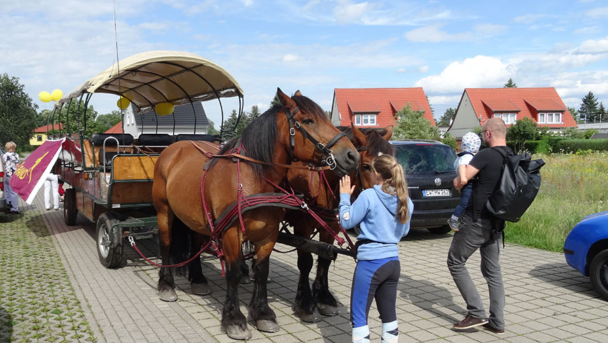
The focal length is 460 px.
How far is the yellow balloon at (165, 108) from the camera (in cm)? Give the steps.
Endpoints: (154, 109), (174, 108)
Actual span: about 37.8 cm
Span in pixels = sqrt((174 - 154)^2 + (109 - 108)^2) = 20 px
Distance from the camera = focal length * actual span / span in pixels = 460 * 37.8 / 20 = 869.4 cm
